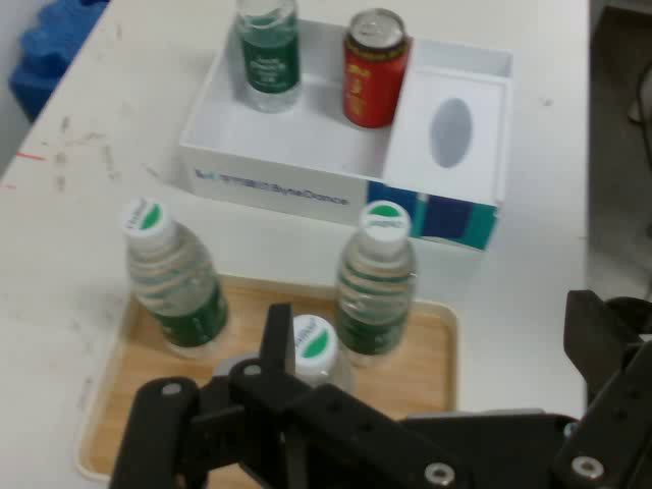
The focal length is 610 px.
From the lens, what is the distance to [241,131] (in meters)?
0.673

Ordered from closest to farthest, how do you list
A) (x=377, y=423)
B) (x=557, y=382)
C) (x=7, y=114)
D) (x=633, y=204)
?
(x=377, y=423) → (x=557, y=382) → (x=7, y=114) → (x=633, y=204)

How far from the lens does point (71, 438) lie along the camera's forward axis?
50.8 cm

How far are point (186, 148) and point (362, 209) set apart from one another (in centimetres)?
17.3

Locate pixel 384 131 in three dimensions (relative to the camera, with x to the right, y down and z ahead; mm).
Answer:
(63, -121, 668)

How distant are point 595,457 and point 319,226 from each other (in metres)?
0.523

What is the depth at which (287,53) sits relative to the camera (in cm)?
61.9

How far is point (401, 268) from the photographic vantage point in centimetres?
41.9

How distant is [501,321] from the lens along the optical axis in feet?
1.865

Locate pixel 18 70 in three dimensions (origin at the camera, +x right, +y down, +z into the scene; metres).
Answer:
(-0.414, -0.233, 0.837)

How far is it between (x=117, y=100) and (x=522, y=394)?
526 mm

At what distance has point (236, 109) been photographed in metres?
0.691

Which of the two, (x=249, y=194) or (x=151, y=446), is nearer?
(x=151, y=446)

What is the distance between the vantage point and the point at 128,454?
0.110 meters

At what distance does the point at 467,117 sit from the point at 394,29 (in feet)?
0.360

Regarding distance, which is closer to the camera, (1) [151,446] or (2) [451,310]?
(1) [151,446]

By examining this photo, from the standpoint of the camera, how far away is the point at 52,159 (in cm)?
65.7

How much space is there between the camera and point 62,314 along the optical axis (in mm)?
565

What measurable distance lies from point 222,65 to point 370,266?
1.076ft

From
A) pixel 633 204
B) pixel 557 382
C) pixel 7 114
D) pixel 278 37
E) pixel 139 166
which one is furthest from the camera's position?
pixel 633 204

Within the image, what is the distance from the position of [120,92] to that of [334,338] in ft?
1.582

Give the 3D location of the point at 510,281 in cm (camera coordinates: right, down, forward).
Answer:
(17.6, 3.6, 59.1)

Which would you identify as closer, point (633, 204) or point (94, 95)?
point (94, 95)
